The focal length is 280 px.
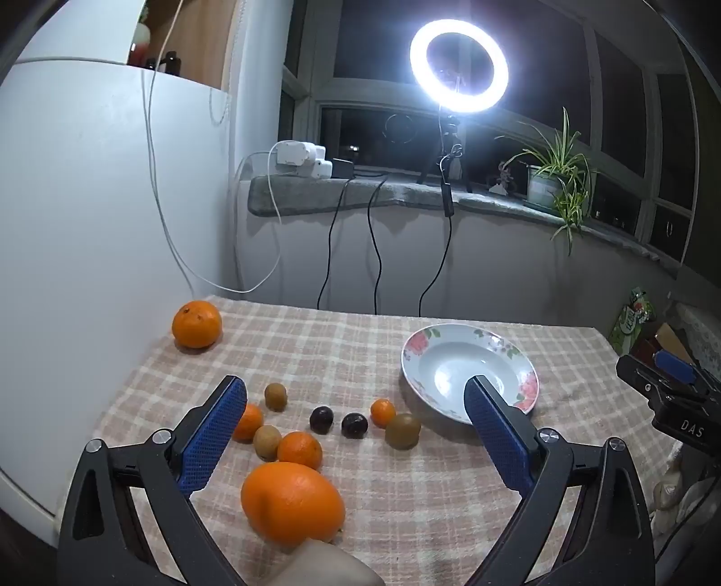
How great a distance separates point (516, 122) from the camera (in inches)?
38.50

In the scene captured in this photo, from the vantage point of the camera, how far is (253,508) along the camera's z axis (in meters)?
0.13

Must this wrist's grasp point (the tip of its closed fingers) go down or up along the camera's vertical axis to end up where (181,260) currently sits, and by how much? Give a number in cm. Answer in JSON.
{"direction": "up", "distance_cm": 9.8}

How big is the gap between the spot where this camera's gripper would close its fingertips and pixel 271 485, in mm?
100

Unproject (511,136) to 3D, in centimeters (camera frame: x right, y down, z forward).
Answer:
(75.3, -78.7, 101.4)

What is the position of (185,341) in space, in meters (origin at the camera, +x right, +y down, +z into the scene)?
(-0.221, 0.055, 0.311)

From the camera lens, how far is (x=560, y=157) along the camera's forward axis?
509 mm

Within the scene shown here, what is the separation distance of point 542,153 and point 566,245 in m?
0.90

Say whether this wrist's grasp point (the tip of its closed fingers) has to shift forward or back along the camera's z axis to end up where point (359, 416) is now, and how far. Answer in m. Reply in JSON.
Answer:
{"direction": "forward", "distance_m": 0.117}

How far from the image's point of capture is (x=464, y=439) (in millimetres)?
240

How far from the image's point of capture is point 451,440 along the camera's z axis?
0.788 feet

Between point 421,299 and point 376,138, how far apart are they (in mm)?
914

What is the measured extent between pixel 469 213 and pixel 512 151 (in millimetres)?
913

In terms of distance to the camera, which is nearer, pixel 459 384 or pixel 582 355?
pixel 459 384

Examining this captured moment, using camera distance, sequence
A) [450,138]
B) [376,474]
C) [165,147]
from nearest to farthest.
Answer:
[376,474] → [165,147] → [450,138]

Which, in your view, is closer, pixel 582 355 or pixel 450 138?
pixel 582 355

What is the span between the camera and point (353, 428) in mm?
239

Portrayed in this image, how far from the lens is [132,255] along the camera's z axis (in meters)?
0.27

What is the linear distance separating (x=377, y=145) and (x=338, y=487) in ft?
4.32

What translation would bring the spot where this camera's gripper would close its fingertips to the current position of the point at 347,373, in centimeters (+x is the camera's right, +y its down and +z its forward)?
(-0.9, 5.3, 19.2)

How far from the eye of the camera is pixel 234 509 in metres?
0.16

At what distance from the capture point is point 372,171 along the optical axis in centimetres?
116.7

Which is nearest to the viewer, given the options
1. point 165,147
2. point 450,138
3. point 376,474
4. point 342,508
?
point 342,508

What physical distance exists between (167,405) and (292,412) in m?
0.14

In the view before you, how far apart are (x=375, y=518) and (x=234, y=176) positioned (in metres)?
0.62

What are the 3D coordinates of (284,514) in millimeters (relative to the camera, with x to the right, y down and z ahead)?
(-43, 131, 127)

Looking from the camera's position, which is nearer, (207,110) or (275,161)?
(207,110)
